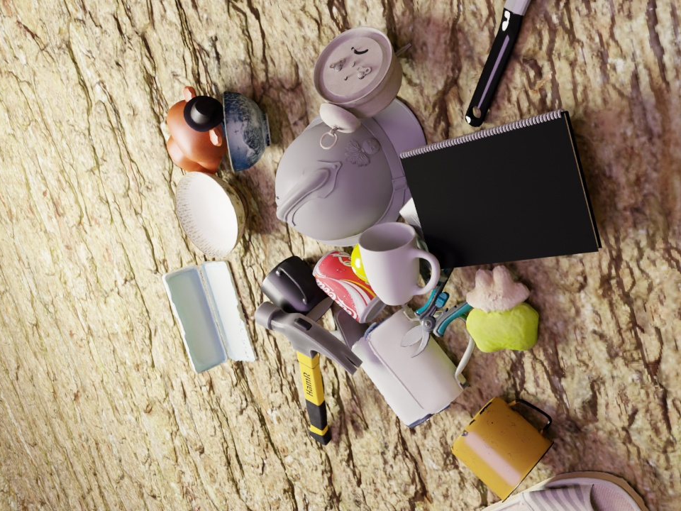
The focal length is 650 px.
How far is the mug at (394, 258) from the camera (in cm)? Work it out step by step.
Edges: (373, 226), (409, 301)
Actual span across the view: about 10.4 cm
Span in the image = sqrt((409 - 373)^2 + (301 - 226)^2) = 83 px
Distance from the camera = focal length * actual span / span in the image = 650 * 10.4 / 83 = 81.4 cm
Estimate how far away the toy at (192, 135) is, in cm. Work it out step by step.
Edges: (189, 86), (189, 172)
Actual span across the view: about 13.1 cm
Span in the image = 172 - 86 = 86 px
Distance from the camera = focal length * actual span / span in the image = 650 * 13.1 / 86 = 99.0 cm
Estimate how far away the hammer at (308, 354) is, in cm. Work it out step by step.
Edges: (264, 301), (330, 439)
Actual span across the view: about 23.9 cm
Span in the image = sqrt((330 - 264)^2 + (439 - 301)^2) = 153 px
Distance from the camera = focal length * actual span / span in the image = 650 * 23.9 / 153 = 101.5 cm
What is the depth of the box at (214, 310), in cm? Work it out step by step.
Edges: (190, 265), (220, 364)
Actual span across the view: about 18.6 cm
Span in the image = sqrt((220 - 190)^2 + (364 - 265)^2) = 103 px
Distance from the camera = focal length * actual span / span in the image = 650 * 18.6 / 103 = 117.4 cm
